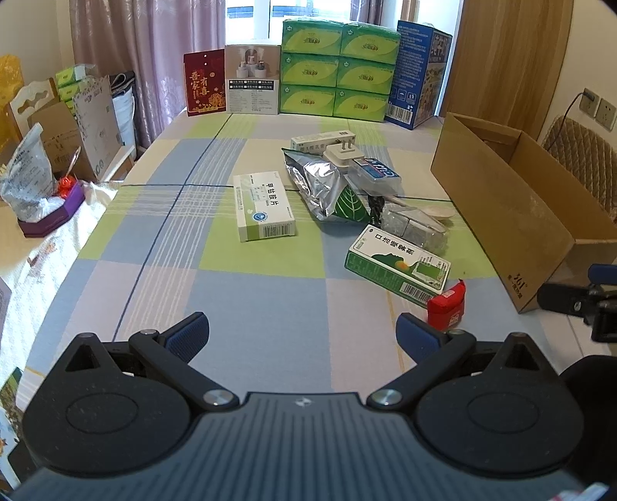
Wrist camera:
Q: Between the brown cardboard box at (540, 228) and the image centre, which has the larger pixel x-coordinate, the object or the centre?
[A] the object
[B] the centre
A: A
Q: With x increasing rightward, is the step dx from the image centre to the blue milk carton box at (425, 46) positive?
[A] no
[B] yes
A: B
